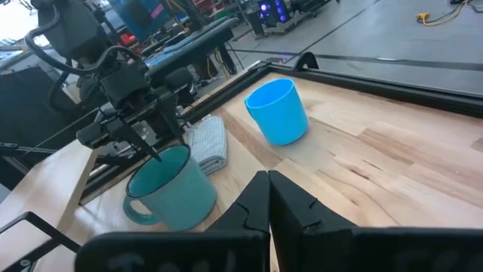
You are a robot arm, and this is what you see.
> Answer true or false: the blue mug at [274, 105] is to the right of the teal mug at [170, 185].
True.
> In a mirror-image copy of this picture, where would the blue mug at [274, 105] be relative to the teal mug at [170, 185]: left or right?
Left.
